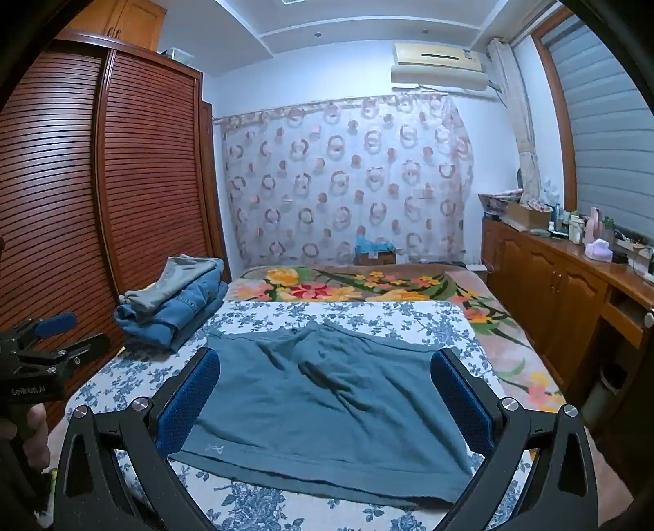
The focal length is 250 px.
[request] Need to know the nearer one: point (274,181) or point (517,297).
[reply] Point (517,297).
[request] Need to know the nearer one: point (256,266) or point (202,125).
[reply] Point (202,125).
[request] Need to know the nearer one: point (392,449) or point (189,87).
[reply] Point (392,449).
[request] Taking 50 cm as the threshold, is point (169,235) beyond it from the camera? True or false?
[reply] True.
